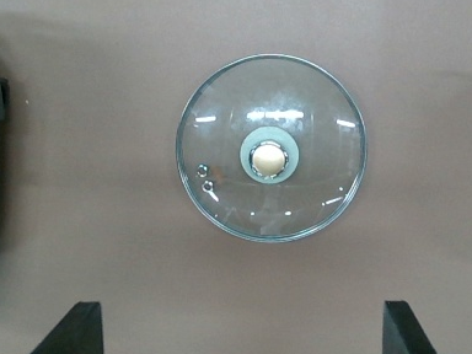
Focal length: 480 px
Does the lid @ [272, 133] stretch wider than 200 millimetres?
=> yes
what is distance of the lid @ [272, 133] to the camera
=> 579 millimetres
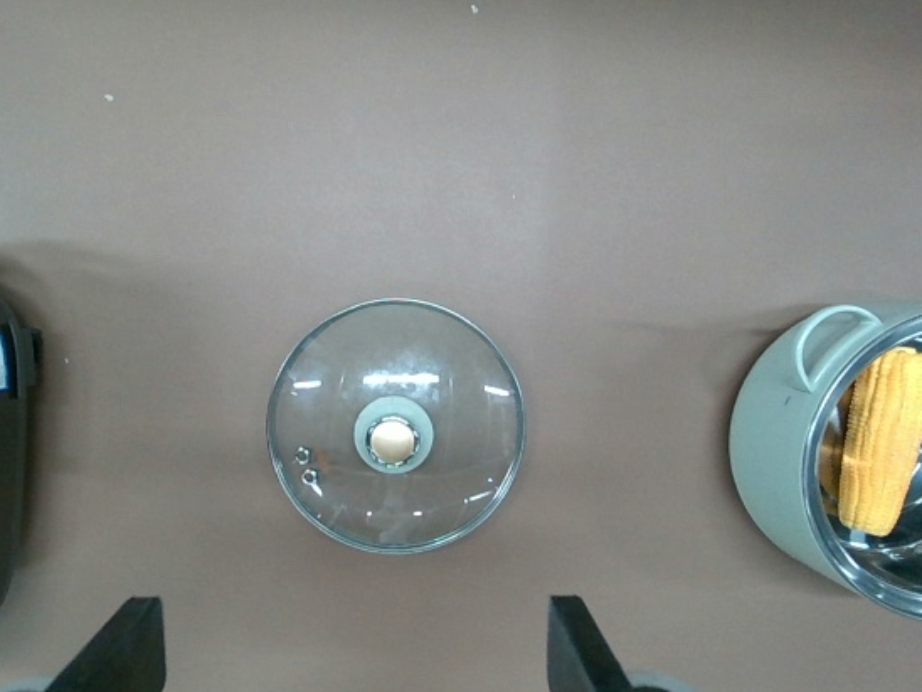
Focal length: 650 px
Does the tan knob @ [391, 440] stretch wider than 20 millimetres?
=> yes
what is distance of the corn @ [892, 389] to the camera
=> 484 millimetres
